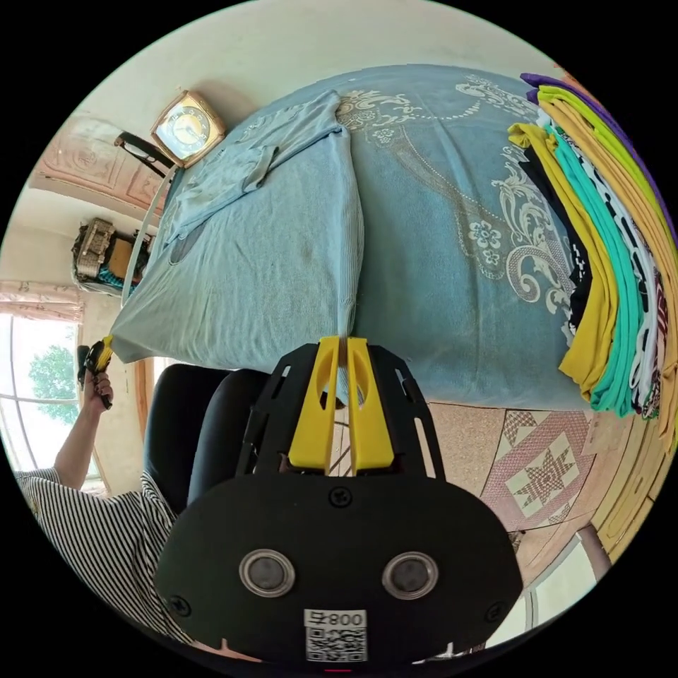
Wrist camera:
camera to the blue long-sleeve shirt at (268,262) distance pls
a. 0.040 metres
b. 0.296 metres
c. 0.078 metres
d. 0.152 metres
b.
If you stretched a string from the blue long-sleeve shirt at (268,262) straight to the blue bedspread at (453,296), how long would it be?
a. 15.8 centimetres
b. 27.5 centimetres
b.
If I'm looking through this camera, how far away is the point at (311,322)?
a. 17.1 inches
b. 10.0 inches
b.
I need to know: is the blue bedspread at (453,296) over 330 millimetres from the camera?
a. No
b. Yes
a.
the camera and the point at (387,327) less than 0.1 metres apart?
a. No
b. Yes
a.
